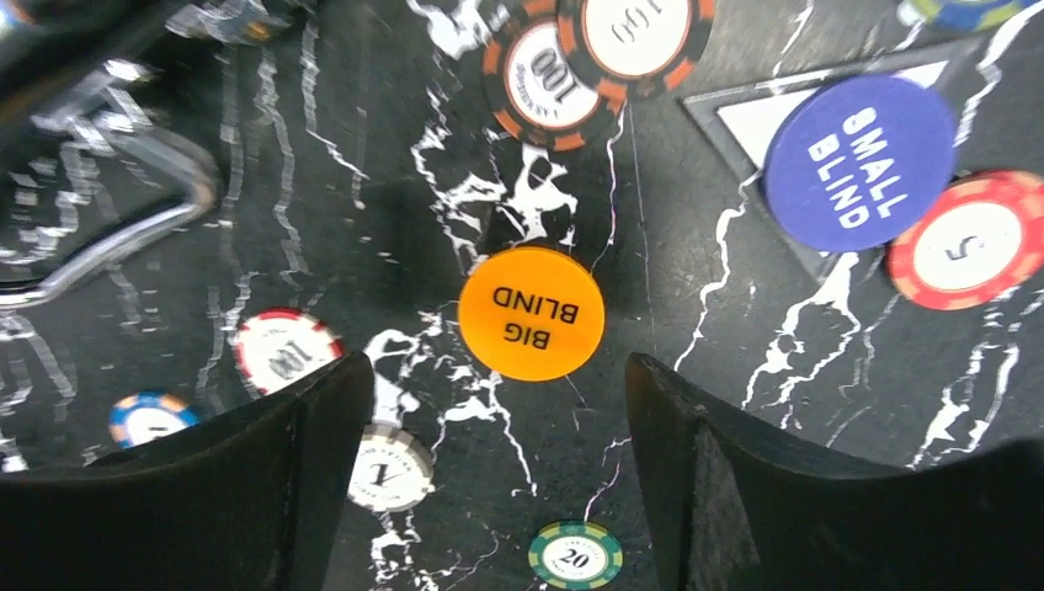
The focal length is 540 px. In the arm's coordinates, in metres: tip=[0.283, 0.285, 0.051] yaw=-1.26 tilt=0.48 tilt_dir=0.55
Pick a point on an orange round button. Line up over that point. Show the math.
Orange round button: pixel (531, 317)
Spot straight below the gripper: (507, 321)
Error right in the image ≈ 0.007 m
Error up in the image ≈ 0.002 m
Image right, in the arm's axes = (cos(yaw), sin(yaw)) = (cos(-1.26), sin(-1.26)) = (0.306, -0.952)
Image up, in the arm's axes = (-sin(yaw), cos(yaw)) = (0.952, 0.306)
Move = error right · image right + error up · image up = 0.007 · (0.306, -0.952) + 0.002 · (0.952, 0.306) = (0.004, -0.006) m
Target = tip + move = (0.283, 0.285) + (0.004, -0.006) = (0.287, 0.279) m
Length of the move = √(0.004² + (-0.006)²) = 0.007 m
Lined up to begin with (within 0.02 m)? 0.007 < 0.02, so yes
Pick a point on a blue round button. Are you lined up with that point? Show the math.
Blue round button: pixel (861, 163)
Spot straight below the gripper: (507, 321)
Error right in the image ≈ 0.096 m
Error up in the image ≈ 0.053 m
Image right, in the arm's axes = (cos(yaw), sin(yaw)) = (cos(-1.26), sin(-1.26)) = (0.306, -0.952)
Image up, in the arm's axes = (-sin(yaw), cos(yaw)) = (0.952, 0.306)
Move = error right · image right + error up · image up = 0.096 · (0.306, -0.952) + 0.053 · (0.952, 0.306) = (0.080, -0.075) m
Target = tip + move = (0.283, 0.285) + (0.080, -0.075) = (0.363, 0.210) m
Length of the move = √(0.080² + (-0.075)²) = 0.110 m
Lined up (within 0.02 m)? 0.110 ≥ 0.02, so no
